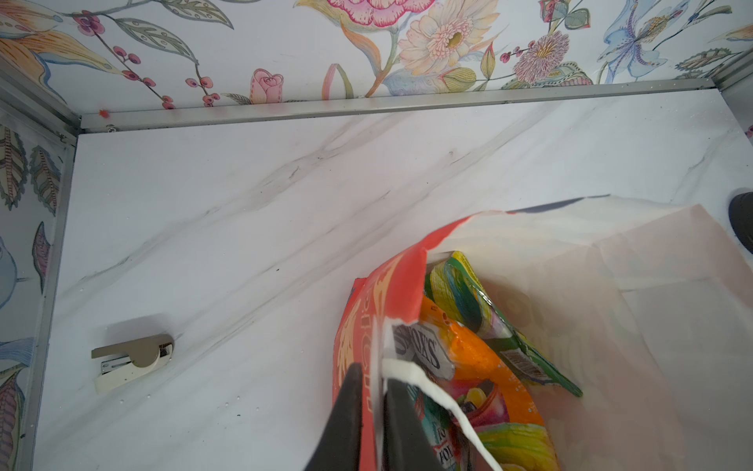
Is the green packet seen at column 453, row 288 located at the right of the gripper, in this picture?

Yep.

right of the claw: the small beige stapler?

Nope.

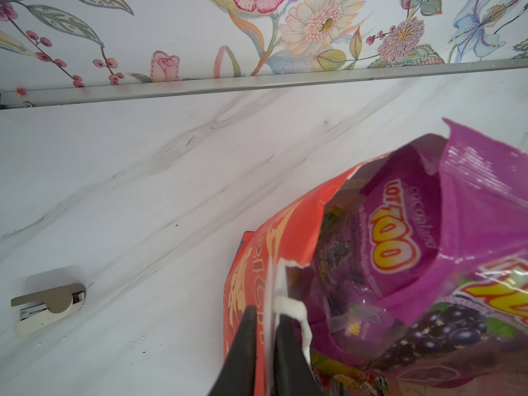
Is the small beige stapler located at the right of the gripper, in this picture?

Nope.

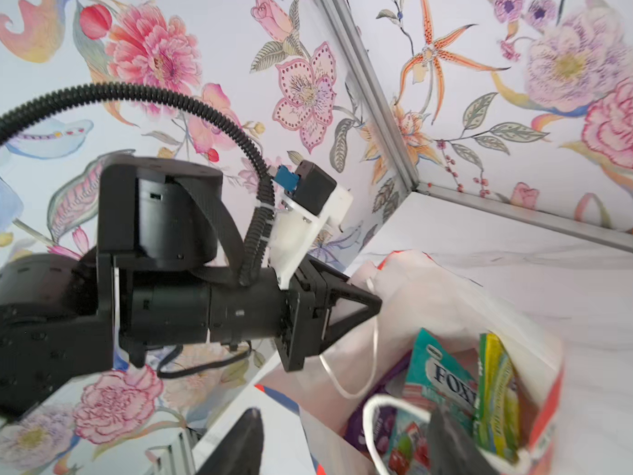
Is the green packet seen at column 496, row 421 located at the right of the gripper, in this picture?

Yep.

